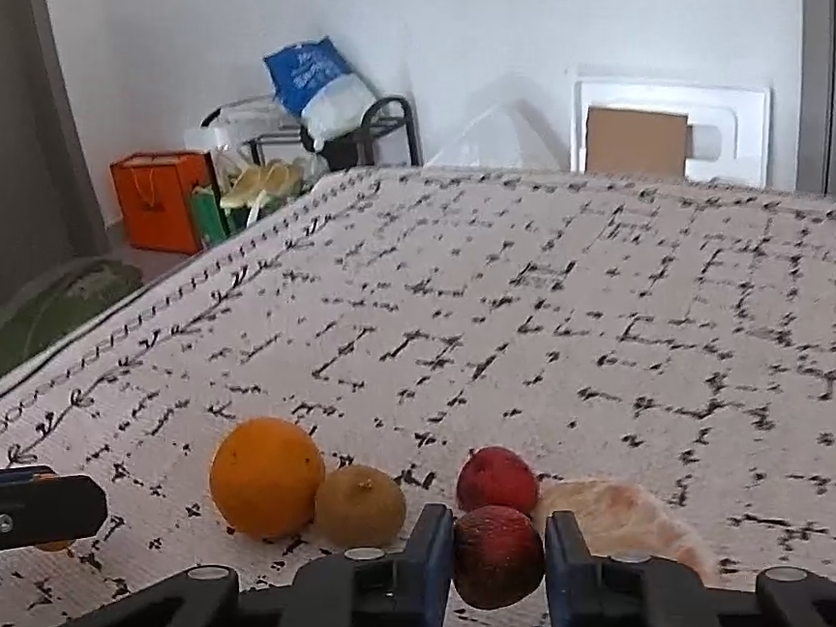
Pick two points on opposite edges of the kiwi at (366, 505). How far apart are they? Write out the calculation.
Real span: about 2.8 cm
Opposite edges: (314, 507), (405, 504)
Span in pixels = sqrt((405 - 314)^2 + (507 - 504)^2) = 91 px
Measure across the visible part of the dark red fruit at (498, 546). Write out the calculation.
Real span: about 1.8 cm
Opposite edges: (498, 506), (498, 608)
Span in pixels = 608 - 506 = 102 px
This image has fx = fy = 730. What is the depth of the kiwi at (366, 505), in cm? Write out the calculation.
Distance = focal length * real span / span in pixels = 730 * 2.8 / 91 = 22.5 cm
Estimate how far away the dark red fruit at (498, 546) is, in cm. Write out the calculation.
Distance = focal length * real span / span in pixels = 730 * 1.8 / 102 = 12.9 cm
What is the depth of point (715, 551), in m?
0.203
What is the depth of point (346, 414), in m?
0.272
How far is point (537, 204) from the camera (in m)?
0.443
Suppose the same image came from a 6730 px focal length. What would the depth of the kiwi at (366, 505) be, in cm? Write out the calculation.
Distance = focal length * real span / span in pixels = 6730 * 2.8 / 91 = 207.1 cm
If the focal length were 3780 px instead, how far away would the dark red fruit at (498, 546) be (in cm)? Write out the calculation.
Distance = focal length * real span / span in pixels = 3780 * 1.8 / 102 = 66.7 cm
